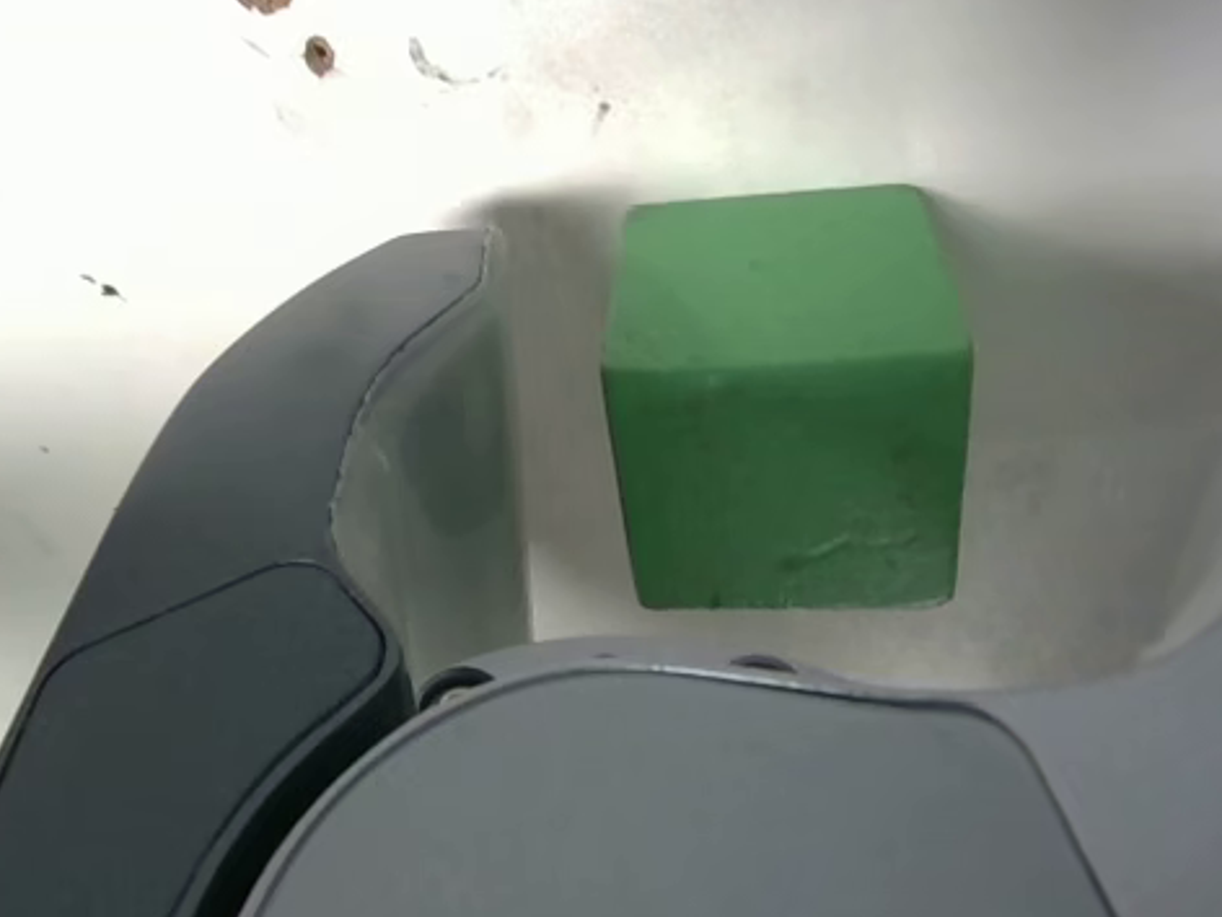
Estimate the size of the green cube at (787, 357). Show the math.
Actual size ≈ 5.4 cm
Endpoints: (787, 195), (787, 607)
Apparent size = 607 - 195 = 412 px
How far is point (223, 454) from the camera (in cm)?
8.7
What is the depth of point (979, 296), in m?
0.145
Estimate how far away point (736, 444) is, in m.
0.113
